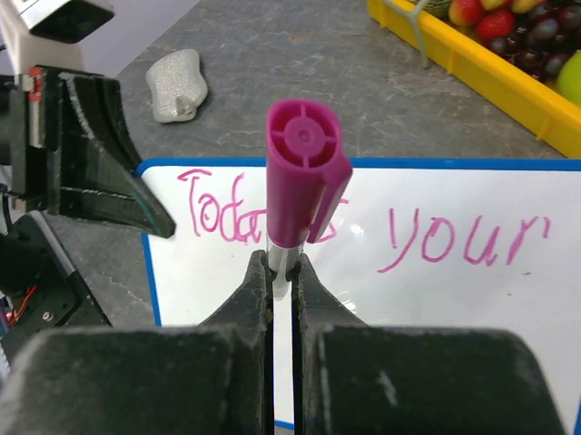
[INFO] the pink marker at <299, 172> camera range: 5.5 cm
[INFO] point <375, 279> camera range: 22.2 cm
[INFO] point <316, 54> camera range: 49.2 cm
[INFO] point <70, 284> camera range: 42.9 cm
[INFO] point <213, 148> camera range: 46.9 cm
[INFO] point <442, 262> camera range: 20.7 cm
